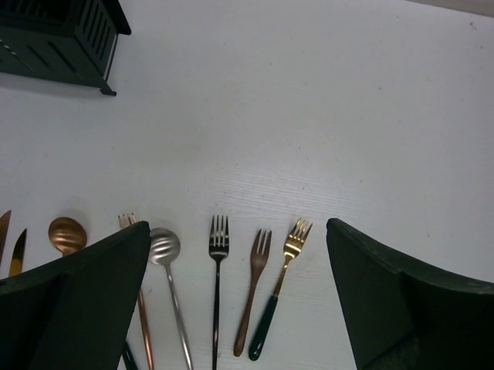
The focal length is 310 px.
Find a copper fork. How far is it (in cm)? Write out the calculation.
Pixel: (259, 253)
Opposite edges: (242, 352), (264, 230)
Span in the image = sqrt((264 - 242)^2 + (352 - 230)^2) = 124 px
Actual span ≈ 15.6 cm
Distance = focal length * actual span / span in the image = 310 * 15.6 / 124 = 39.0 cm
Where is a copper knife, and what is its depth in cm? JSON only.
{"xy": [18, 257], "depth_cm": 38.5}
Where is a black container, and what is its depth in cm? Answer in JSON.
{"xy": [55, 40], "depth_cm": 31.6}
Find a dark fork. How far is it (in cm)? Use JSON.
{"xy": [220, 235], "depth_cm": 40.6}
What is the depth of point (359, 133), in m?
0.455
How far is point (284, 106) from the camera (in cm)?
45.2
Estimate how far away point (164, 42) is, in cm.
45.4
